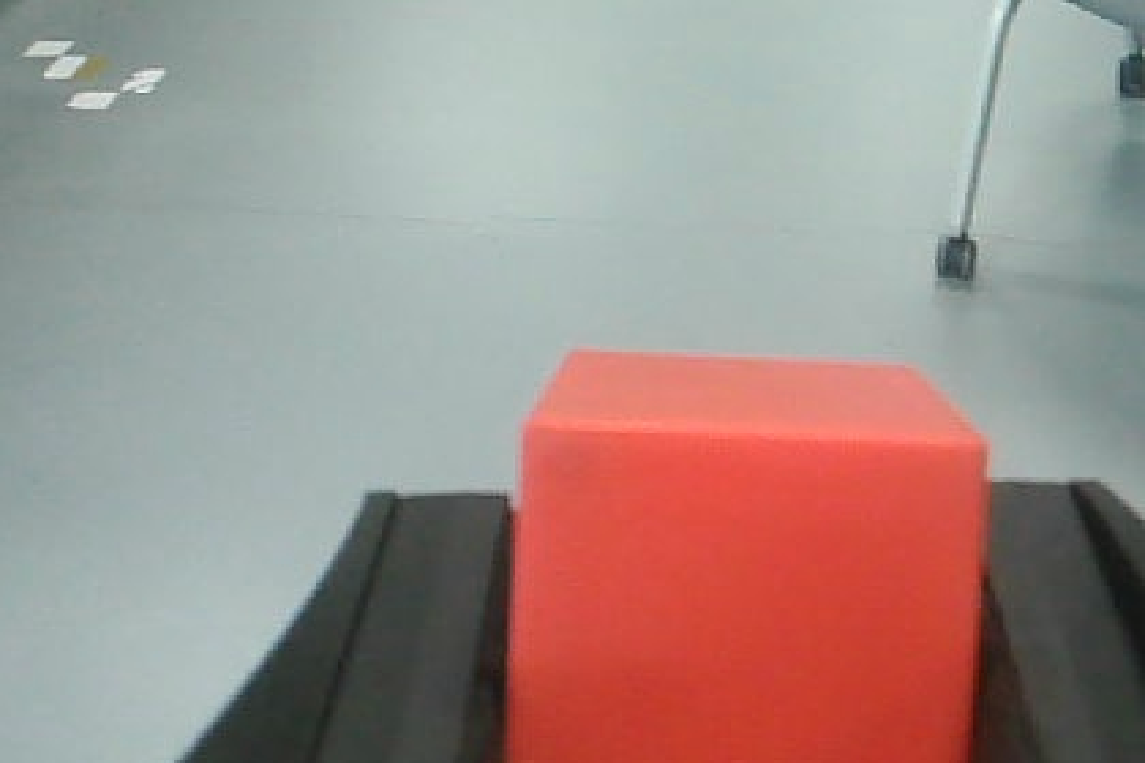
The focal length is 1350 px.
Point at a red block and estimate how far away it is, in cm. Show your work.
Pixel: (751, 532)
Opposite edges: (515, 610), (977, 633)
Apparent size = √((977 - 515)² + (633 - 610)²) = 463 px
Physical size ≈ 3.4 cm
Depth = focal length × physical size / apparent size = 1350 × 3.4 / 463 = 9.9 cm
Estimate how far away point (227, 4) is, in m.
2.305
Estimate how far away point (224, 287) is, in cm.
171.8
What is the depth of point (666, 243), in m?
1.723
